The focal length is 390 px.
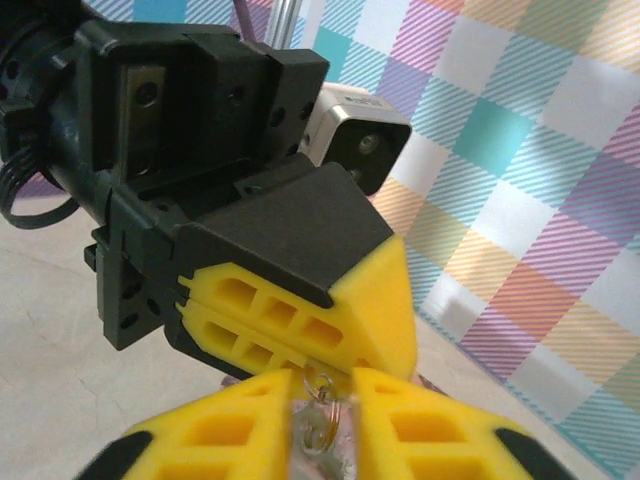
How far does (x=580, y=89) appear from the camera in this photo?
0.486m

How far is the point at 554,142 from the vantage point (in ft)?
1.690

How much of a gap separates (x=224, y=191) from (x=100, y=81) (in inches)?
1.60

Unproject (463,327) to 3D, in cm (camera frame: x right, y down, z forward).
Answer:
(24.5, 14.2, 64.7)

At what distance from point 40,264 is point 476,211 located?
609mm

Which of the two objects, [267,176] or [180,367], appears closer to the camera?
[267,176]

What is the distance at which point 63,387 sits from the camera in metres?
0.377

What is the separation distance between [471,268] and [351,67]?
0.411 metres

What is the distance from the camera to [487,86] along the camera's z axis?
0.558 m

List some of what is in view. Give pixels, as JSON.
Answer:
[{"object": "key", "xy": [325, 430]}]

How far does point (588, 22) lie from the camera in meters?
0.470

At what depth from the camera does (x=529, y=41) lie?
514mm

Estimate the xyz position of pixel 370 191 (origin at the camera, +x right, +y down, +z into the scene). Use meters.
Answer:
(0.027, -0.024, 0.192)

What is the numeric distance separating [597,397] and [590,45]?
1.503ft

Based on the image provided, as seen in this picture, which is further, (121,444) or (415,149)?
(415,149)

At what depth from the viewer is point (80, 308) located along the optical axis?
1.502 feet

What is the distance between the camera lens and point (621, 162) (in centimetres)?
47.2

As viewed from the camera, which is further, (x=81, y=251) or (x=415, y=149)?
(x=415, y=149)
